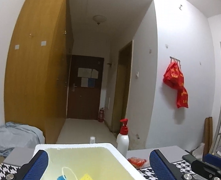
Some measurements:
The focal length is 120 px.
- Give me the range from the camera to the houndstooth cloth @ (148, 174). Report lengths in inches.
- 14.4 inches
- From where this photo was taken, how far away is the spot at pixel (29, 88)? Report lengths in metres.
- 1.175 metres
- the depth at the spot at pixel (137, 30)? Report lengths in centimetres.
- 202.9 centimetres
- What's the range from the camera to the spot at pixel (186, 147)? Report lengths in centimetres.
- 163.9 centimetres
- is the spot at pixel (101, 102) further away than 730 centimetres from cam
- no
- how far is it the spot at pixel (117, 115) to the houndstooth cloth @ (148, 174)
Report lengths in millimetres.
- 2570 millimetres
